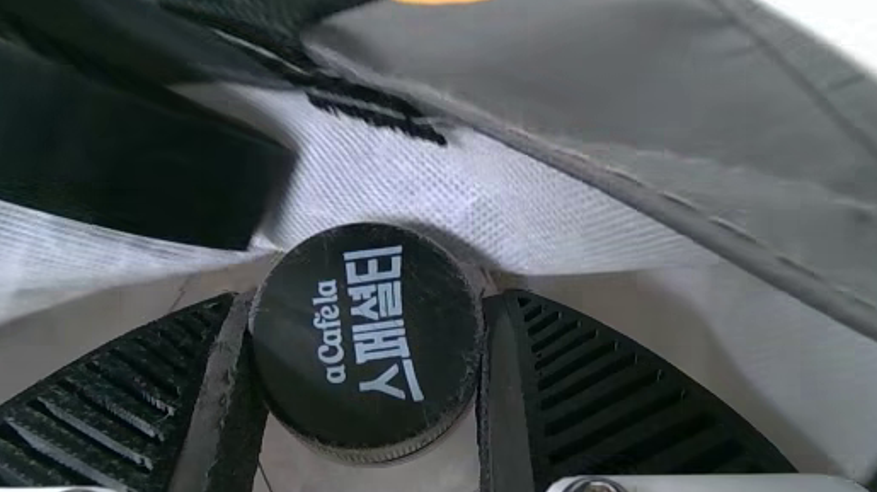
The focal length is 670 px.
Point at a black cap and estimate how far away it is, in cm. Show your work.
Pixel: (368, 319)
Endpoints: (366, 223), (366, 462)
Size in the image = 462 − 223 = 239 px
Physical size ≈ 3.8 cm
Depth = focal length × physical size ÷ size in the image = 670 × 3.8 ÷ 239 = 10.7 cm
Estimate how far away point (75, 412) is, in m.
0.08
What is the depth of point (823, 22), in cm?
32.0
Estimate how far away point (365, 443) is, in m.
0.10
